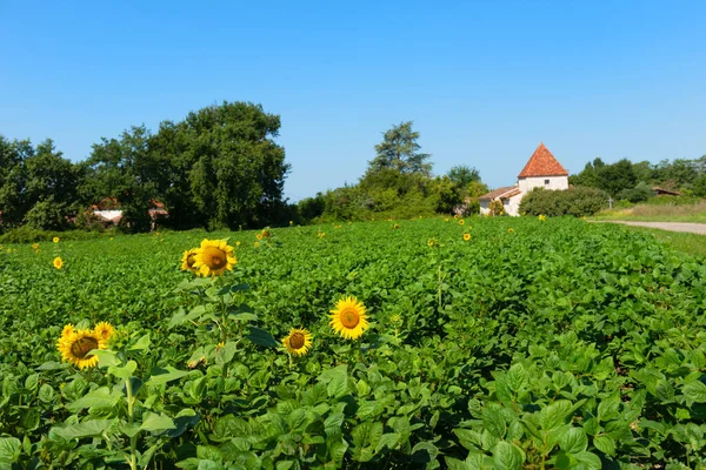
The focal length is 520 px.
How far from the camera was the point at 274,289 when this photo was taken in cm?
485

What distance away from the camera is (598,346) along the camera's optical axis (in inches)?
141

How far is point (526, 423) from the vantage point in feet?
4.22

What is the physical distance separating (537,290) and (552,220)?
1772 centimetres

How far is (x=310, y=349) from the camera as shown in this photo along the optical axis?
3.21 meters

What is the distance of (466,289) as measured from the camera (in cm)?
459

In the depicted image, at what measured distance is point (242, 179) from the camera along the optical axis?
126 feet

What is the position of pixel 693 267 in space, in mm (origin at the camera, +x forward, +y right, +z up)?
(4332, 2863, -272)

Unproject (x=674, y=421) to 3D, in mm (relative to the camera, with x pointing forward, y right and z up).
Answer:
(1706, 1065, -617)

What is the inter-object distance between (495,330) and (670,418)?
6.88 ft

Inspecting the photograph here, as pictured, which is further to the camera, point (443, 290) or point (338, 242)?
point (338, 242)

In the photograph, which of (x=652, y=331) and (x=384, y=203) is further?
(x=384, y=203)

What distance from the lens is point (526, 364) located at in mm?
2051

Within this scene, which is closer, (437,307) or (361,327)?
(361,327)

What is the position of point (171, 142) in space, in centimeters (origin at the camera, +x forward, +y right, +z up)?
(4112, -1451, 737)

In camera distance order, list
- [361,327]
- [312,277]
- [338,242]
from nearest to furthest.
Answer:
[361,327] < [312,277] < [338,242]

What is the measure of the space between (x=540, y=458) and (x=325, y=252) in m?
9.02

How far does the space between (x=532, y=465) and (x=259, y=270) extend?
578 cm

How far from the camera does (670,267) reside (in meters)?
4.49

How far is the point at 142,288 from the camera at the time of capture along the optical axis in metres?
5.59

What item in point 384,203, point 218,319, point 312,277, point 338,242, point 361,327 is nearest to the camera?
point 218,319

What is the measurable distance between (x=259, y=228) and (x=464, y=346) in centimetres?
3980

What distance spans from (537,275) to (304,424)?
3.88 meters
